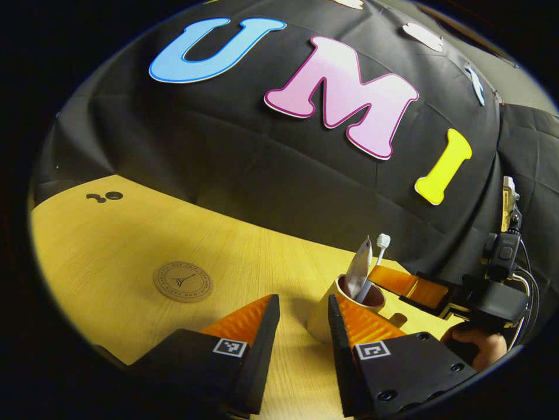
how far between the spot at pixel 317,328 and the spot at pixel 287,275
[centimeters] About 15.5 centimeters.
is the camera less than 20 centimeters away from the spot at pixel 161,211 No.
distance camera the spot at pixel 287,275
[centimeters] About 35.1 centimeters.
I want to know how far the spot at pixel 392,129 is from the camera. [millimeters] About 381 millimeters.
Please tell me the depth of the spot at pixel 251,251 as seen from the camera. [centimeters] About 39.9 centimeters.
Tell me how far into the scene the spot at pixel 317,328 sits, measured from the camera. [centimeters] About 20.4 centimeters.
